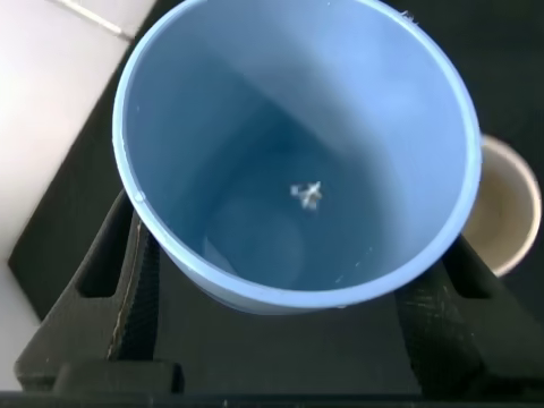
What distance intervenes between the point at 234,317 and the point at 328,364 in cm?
9.7

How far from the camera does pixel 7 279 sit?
0.52 metres

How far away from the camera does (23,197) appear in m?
0.48

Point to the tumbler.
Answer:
(336, 125)

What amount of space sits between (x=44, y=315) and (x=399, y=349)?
1.545 ft

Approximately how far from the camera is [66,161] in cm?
46.9

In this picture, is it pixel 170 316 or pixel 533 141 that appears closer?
pixel 533 141

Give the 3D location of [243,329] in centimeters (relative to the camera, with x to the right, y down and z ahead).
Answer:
(-2.9, 12.1, 35.4)

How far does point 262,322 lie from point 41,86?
35.4 centimetres

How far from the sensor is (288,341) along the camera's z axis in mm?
334

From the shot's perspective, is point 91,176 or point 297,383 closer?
point 297,383

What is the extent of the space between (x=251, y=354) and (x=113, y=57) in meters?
0.37

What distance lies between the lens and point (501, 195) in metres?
0.21

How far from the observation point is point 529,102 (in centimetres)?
26.1

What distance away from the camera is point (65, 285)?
0.47m

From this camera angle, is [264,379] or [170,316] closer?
[264,379]

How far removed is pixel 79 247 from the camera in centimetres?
45.7

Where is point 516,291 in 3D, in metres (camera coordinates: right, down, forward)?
(0.166, 0.060, 0.266)
